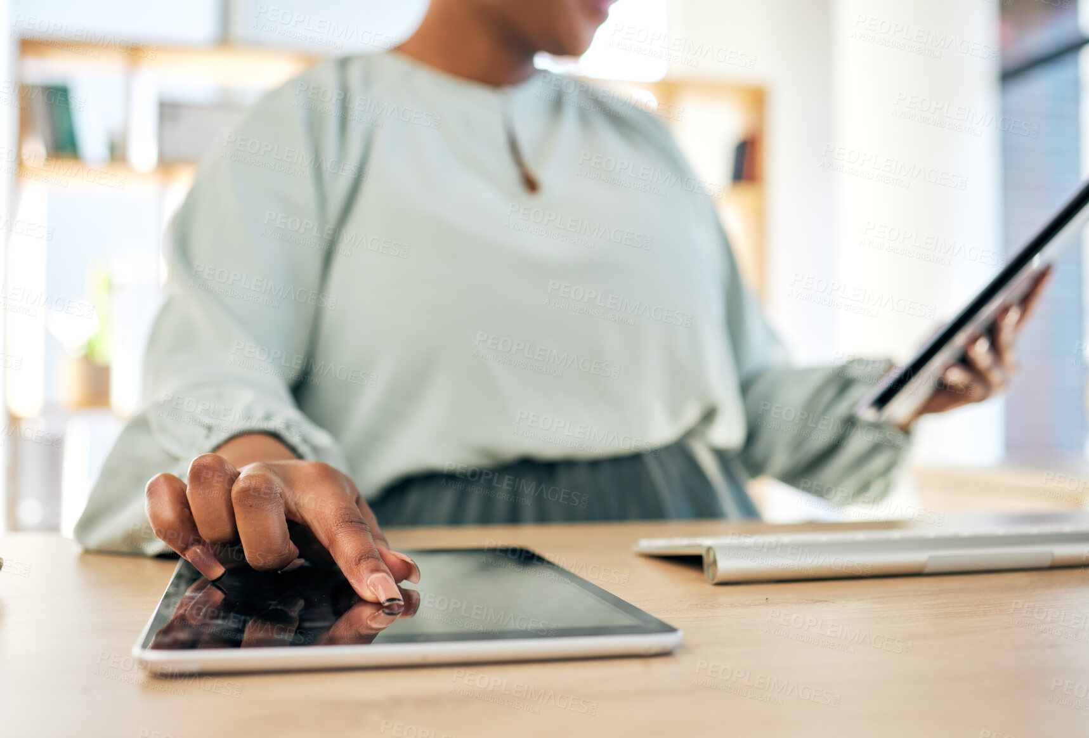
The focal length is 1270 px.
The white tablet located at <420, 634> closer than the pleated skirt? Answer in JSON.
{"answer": true}
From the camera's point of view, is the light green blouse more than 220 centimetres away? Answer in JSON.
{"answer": false}
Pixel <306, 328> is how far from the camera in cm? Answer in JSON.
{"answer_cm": 90.9}
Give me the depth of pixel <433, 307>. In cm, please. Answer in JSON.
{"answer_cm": 90.7}
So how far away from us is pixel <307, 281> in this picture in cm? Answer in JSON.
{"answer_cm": 91.3}
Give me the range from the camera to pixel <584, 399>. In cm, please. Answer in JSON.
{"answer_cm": 94.0}
